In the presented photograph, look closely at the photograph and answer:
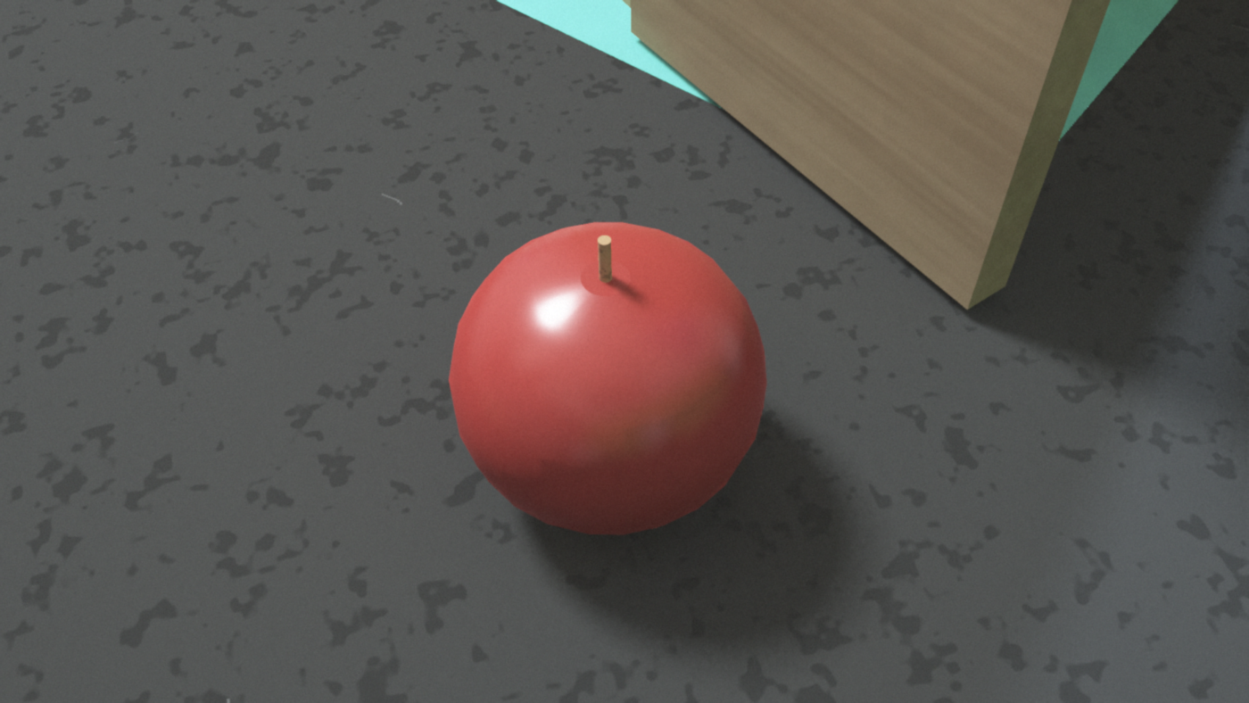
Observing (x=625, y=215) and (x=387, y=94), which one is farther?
(x=387, y=94)

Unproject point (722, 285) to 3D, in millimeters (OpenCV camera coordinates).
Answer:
(20, -13, 227)

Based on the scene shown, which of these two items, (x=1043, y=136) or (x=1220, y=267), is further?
(x=1220, y=267)

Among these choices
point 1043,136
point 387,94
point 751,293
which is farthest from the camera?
point 387,94

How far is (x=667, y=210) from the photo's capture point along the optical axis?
1.045 ft

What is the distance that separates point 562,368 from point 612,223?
40mm

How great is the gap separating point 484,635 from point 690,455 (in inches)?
2.41

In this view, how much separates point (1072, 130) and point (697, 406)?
19.1 centimetres

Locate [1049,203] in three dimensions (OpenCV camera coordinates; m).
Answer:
(0.120, -0.042, 0.319)

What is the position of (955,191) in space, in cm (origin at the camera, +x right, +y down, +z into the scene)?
(8.0, -3.9, 27.3)

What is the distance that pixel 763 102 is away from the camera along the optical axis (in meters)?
0.323

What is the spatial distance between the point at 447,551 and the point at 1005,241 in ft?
0.499

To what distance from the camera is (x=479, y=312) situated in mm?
225

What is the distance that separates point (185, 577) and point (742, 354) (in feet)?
0.427

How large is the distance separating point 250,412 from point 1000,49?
0.626ft

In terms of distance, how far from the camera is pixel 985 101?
0.825 ft

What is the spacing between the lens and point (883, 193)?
296 millimetres

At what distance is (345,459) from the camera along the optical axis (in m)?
0.265

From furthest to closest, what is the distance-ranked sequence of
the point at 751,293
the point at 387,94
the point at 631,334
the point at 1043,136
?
the point at 387,94
the point at 751,293
the point at 1043,136
the point at 631,334

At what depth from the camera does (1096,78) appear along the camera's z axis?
35.5 centimetres

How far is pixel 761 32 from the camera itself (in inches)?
12.16

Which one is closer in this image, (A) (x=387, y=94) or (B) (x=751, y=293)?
(B) (x=751, y=293)

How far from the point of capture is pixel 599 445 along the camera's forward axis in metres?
0.211
